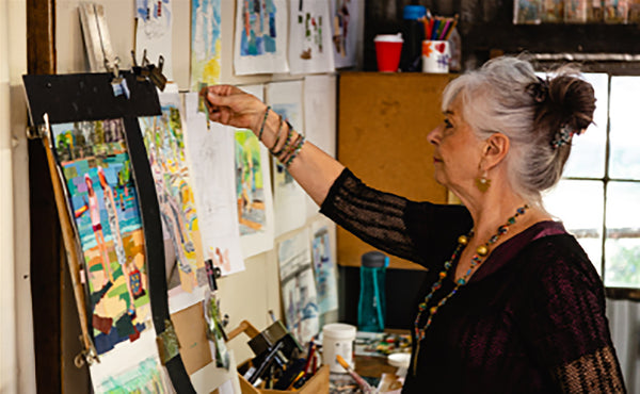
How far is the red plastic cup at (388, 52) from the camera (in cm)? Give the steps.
Opposite edges: (388, 34), (388, 72)
Real size ≈ 14.6 cm
Apparent size = 72 − 34 = 38 px
Focal length ≈ 810 px
Distance from the camera = focal length × real size ÷ apparent size = 810 × 14.6 ÷ 38 = 311.2 cm
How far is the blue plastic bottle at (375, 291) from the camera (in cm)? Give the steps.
Opposite edges: (375, 251), (370, 332)
Real size ≈ 31.3 cm
Apparent size = √((375 − 370)² + (332 − 251)²) = 81 px
Distance from the camera = focal length × real size ÷ apparent size = 810 × 31.3 ÷ 81 = 313.0 cm
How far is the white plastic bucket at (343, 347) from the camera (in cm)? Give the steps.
Opposite edges: (339, 322), (339, 373)
Real size ≈ 15.7 cm
Apparent size = 373 − 322 = 51 px
Distance from the camera = focal length × real size ÷ apparent size = 810 × 15.7 ÷ 51 = 249.4 cm
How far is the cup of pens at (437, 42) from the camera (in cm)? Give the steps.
Opposite edges: (440, 16), (433, 73)
Real size ≈ 21.9 cm
Apparent size = √((440 − 433)² + (73 − 16)²) = 57 px
Distance from the camera = focal length × real size ÷ apparent size = 810 × 21.9 ÷ 57 = 311.2 cm
